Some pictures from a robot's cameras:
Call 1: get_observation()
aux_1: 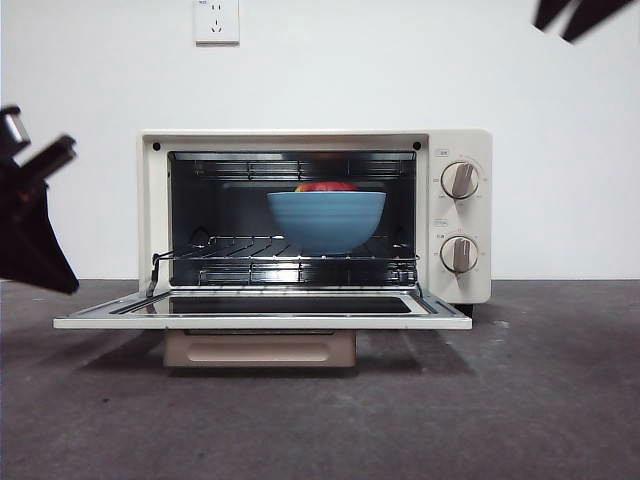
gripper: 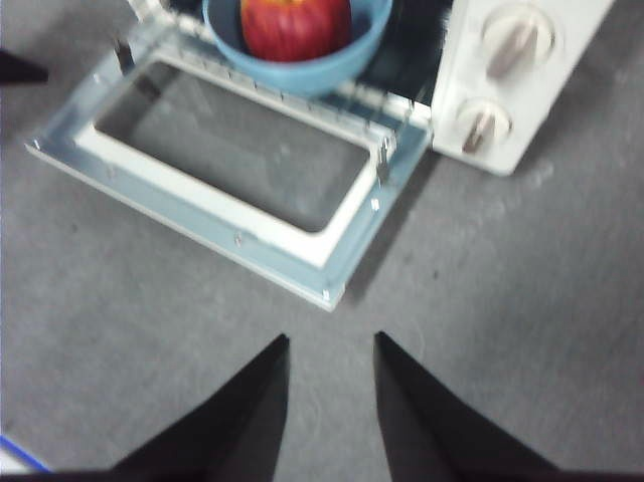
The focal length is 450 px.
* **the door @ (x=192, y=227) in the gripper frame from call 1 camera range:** 32.9 cm
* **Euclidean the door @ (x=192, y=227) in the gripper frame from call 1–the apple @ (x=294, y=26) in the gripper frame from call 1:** 15.3 cm
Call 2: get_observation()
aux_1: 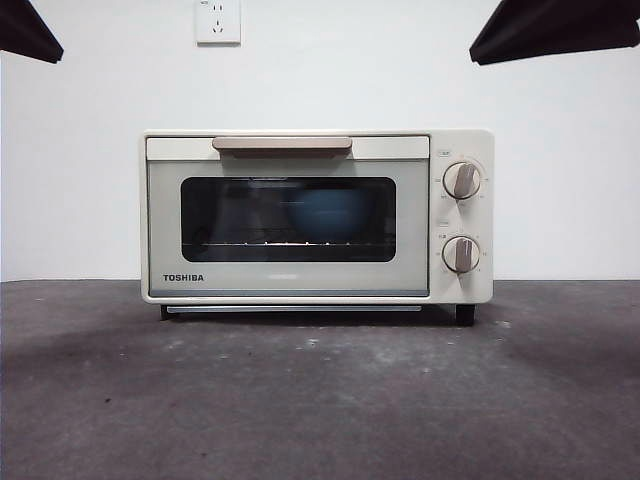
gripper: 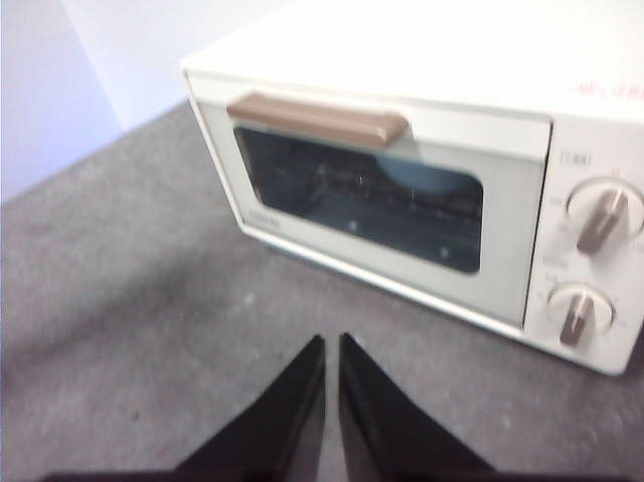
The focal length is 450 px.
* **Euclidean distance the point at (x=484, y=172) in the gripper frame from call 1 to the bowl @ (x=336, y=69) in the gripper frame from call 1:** 16.8 cm
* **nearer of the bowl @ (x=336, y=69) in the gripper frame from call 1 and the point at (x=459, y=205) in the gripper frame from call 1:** the bowl @ (x=336, y=69) in the gripper frame from call 1
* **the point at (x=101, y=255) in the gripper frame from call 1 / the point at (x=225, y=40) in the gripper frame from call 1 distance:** 20.4 cm
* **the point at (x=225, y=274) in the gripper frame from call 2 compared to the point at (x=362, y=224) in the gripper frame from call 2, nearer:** the point at (x=362, y=224) in the gripper frame from call 2
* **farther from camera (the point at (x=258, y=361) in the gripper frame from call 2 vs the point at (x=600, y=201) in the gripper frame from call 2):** the point at (x=258, y=361) in the gripper frame from call 2
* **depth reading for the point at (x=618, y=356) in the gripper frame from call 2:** 28.7 cm
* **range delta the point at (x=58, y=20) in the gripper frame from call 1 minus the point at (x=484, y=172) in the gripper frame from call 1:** 10.4 cm
